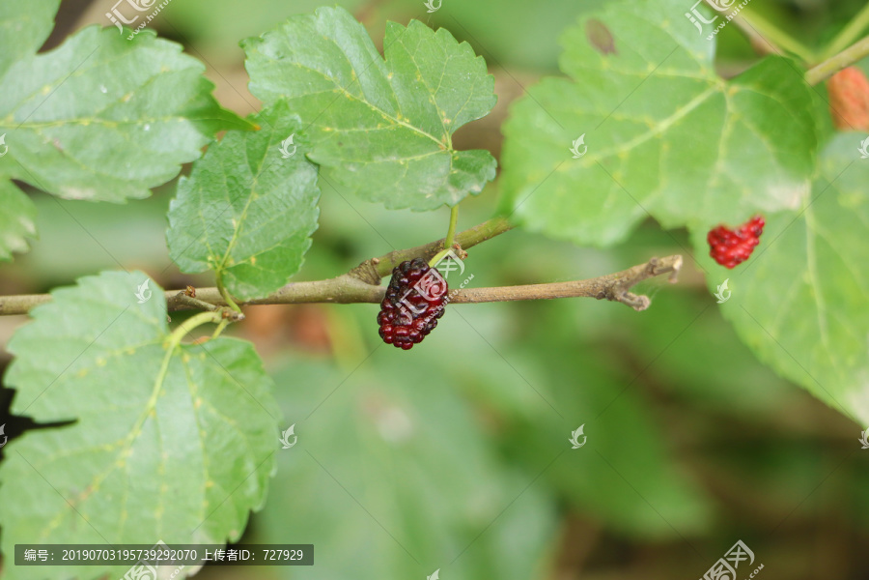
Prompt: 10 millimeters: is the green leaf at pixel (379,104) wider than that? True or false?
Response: true

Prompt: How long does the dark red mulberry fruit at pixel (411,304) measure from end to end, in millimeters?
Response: ~18 millimeters

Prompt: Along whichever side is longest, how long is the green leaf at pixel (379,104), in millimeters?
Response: ~58 millimeters

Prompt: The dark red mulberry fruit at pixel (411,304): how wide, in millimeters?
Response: ~12 millimeters

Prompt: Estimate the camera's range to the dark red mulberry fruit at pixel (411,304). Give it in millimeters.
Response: ~180 millimeters

